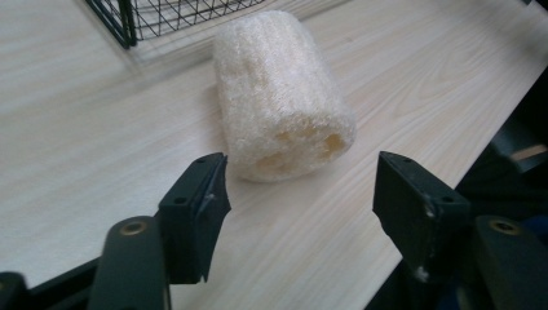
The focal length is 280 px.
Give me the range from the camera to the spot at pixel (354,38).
Approximately 0.272 m
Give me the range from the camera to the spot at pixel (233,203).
Approximately 0.162 m
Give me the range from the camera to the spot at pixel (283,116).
Approximately 0.116 m
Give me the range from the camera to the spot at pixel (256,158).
Approximately 0.130 m
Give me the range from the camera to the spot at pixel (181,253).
Approximately 0.071 m
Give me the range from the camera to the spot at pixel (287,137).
Approximately 0.122 m
